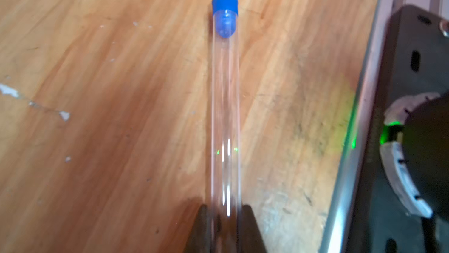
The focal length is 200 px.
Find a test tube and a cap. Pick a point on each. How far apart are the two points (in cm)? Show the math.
Test tube: pixel (226, 192), depth ≈ 9.9 cm
Cap: pixel (220, 1), depth ≈ 11.8 cm
Difference across the image ≈ 9.7 cm
Depth difference = 11.8 − 9.9 = 1.9 cm
Total distance = √(difference across the image² + depth difference²) = √(9.7² + 1.9²) = 9.9 cm
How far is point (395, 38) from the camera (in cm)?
13.7
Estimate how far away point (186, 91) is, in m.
0.12
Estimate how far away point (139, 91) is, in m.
0.11
